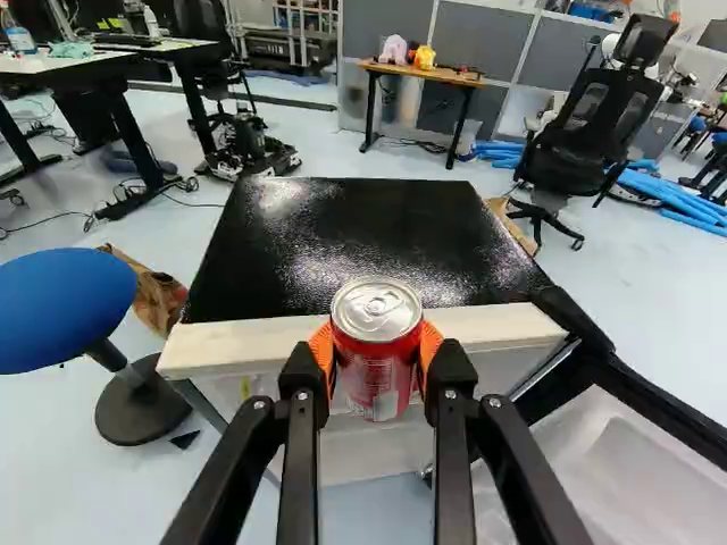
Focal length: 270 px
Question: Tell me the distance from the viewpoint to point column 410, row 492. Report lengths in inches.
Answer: 33.2 inches

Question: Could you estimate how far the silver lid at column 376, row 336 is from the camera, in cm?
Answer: 15.7 centimeters

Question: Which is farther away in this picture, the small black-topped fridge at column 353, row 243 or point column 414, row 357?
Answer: The small black-topped fridge at column 353, row 243

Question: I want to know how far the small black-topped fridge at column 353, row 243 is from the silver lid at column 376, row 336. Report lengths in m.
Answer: 0.257 meters

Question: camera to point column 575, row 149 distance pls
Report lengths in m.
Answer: 1.517 meters

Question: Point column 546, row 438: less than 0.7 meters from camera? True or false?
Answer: True

